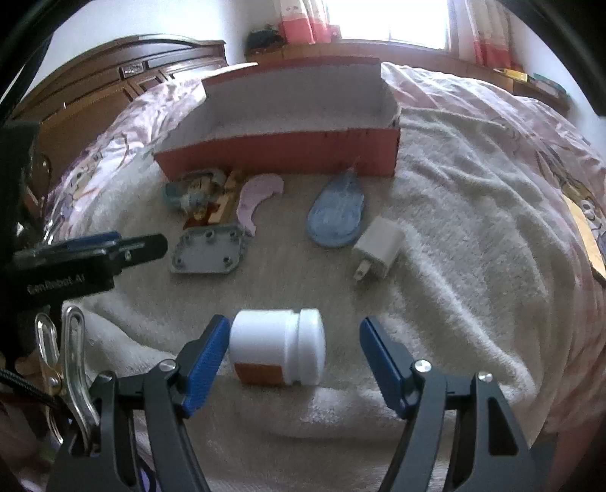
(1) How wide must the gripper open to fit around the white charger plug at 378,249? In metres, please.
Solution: Roughly 0.027 m.
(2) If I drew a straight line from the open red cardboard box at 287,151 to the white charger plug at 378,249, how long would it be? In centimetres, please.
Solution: About 12.5 cm.
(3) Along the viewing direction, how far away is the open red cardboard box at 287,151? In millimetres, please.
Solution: Around 195 mm.
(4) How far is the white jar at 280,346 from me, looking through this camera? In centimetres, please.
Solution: That's 9.9 cm.
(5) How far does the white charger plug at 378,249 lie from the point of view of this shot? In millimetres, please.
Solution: The white charger plug at 378,249 sits about 134 mm away.
